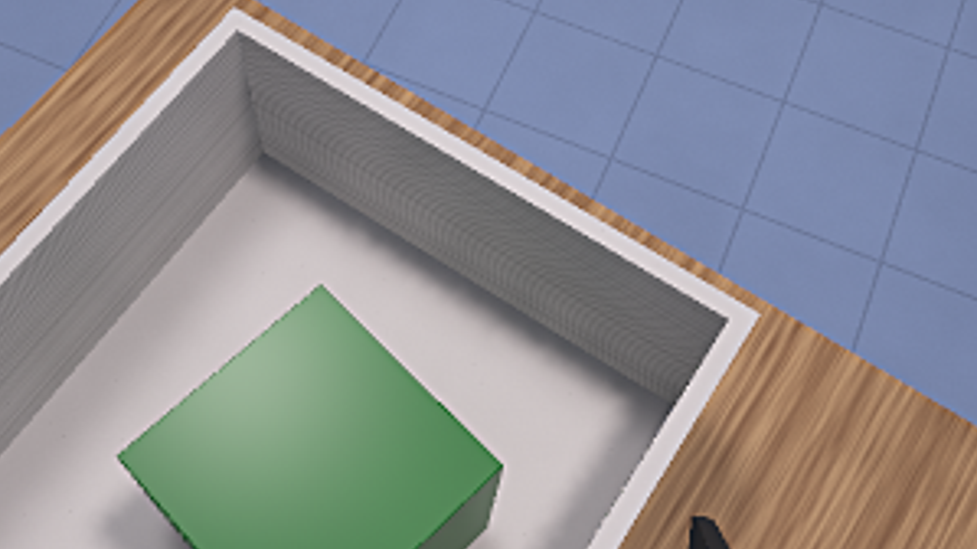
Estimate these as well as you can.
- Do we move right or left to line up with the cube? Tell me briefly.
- For alignment with the cube, the direction of travel is left.
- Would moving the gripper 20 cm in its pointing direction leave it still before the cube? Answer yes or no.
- No
